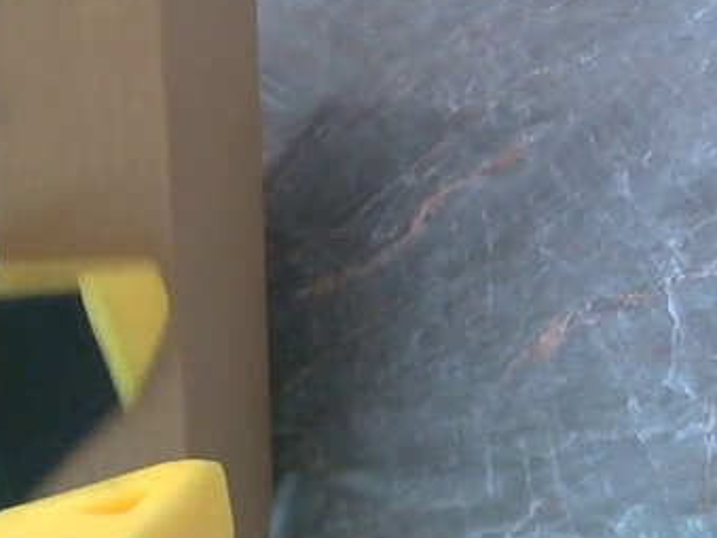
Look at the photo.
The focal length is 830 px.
**Question:** Checking: how far is the cardboard located at x=81, y=3 from my camera right now, in inches?
**Answer:** 9.2 inches

**Question:** Checking: how far is the spot at x=385, y=240 from my camera right now, in inches?
**Answer:** 18.5 inches

**Question:** Checking: how far is the spot at x=218, y=308 from my camera right now, in inches?
**Answer:** 12.1 inches

**Question:** Checking: how far is the spot at x=417, y=407 from my camera right now, in inches?
**Answer:** 16.7 inches

**Question:** Checking: how far is the spot at x=646, y=51 from my camera right now, in inches?
**Answer:** 14.7 inches

